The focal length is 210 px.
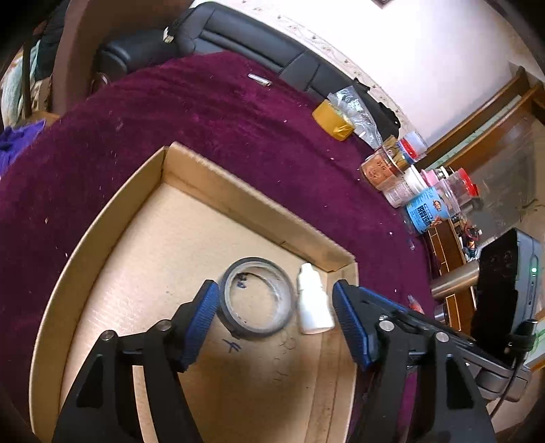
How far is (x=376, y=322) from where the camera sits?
0.244 feet

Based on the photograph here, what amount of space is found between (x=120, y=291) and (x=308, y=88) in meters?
1.371

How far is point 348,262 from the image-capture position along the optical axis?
0.195m

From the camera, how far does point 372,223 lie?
0.346m

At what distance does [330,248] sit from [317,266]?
1.18 inches

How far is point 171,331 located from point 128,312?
5.7 centimetres

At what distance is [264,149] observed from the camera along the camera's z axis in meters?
0.256

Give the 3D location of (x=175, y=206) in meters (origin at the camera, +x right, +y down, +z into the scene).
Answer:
(-0.076, -0.018, 0.150)

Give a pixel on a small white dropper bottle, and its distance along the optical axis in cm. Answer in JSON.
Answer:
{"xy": [313, 303], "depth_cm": 16.4}

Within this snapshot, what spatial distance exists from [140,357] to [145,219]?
0.101 meters

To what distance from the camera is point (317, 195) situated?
0.915 feet

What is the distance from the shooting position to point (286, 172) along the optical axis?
261 mm

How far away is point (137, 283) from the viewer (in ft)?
0.361

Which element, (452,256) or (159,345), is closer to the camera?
(159,345)

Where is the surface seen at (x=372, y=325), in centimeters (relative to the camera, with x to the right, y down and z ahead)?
(4.0, 3.9, 7.2)

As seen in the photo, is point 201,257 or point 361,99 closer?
point 201,257

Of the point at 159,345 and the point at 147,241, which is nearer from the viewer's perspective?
the point at 159,345

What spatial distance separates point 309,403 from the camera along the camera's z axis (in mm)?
132
